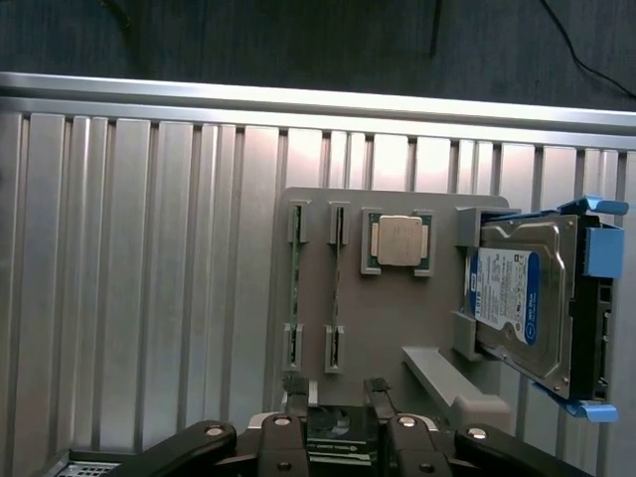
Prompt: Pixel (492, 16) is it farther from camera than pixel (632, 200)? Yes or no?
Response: yes

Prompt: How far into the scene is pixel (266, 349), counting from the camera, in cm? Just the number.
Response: 36.2

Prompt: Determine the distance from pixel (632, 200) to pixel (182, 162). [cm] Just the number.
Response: 42.6

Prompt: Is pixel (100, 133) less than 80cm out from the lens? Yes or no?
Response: yes

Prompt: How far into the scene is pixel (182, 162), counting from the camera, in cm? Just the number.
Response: 36.1

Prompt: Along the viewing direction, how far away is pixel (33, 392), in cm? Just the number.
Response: 36.0

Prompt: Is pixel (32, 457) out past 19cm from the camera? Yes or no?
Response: yes

